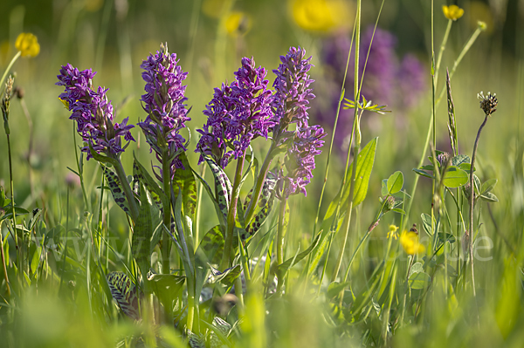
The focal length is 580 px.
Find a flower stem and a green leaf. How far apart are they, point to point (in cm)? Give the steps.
Flower stem: pixel (166, 213), depth ≈ 32.5 cm
Green leaf: pixel (142, 233), depth ≈ 31.4 cm
Gap in the image plane ≈ 1.5 cm
Depth gap = 32.5 − 31.4 = 1.1 cm
Distance = √(gap in the image plane² + depth gap²) = √(1.5² + 1.1²) = 1.9 cm
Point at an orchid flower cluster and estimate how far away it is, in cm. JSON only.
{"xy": [164, 105], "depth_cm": 30.8}
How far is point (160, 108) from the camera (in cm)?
31.0
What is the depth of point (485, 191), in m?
0.35
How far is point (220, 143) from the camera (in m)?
0.32
